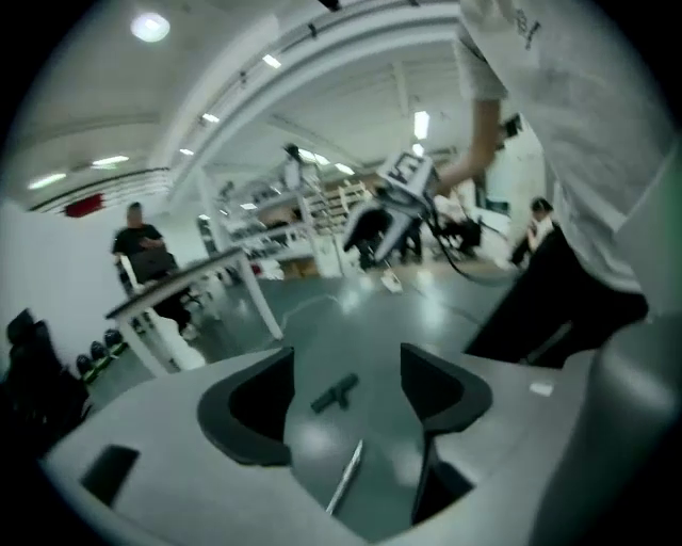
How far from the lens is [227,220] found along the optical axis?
2.428 m

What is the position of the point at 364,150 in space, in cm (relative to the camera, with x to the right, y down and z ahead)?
(59.2, -372.8, 432.3)

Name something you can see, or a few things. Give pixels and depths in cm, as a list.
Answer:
- nozzle [336,395]: 62.0 cm

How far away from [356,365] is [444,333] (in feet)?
1.784

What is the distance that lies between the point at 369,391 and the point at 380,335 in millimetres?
363

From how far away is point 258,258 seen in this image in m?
2.411

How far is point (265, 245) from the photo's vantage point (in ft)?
7.572

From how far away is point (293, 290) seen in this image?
1822 mm

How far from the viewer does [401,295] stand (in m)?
1.273

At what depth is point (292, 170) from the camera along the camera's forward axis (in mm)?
1536

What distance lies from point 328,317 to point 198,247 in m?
6.260

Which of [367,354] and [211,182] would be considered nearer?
[367,354]

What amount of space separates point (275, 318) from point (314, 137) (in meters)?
3.580

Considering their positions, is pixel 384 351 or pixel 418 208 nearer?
pixel 418 208

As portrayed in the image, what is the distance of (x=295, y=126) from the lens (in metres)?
2.254

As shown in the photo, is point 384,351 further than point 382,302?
No

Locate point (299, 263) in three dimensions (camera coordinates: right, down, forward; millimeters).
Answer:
(-681, -97, 2330)

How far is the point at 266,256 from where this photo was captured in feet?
7.617
